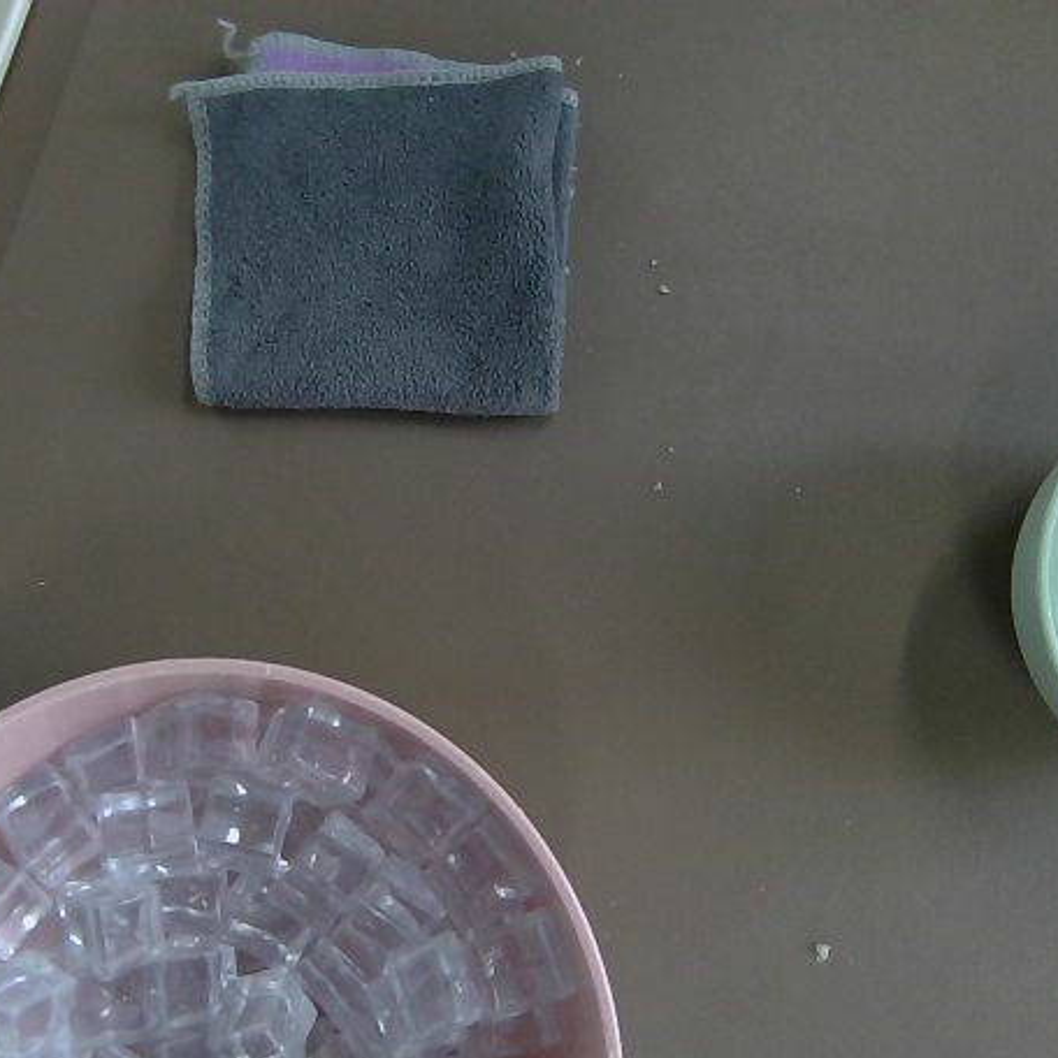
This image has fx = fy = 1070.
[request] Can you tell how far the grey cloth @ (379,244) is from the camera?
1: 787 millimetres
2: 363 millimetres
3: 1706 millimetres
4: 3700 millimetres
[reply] 2
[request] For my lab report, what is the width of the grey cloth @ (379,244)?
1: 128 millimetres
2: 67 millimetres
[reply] 1
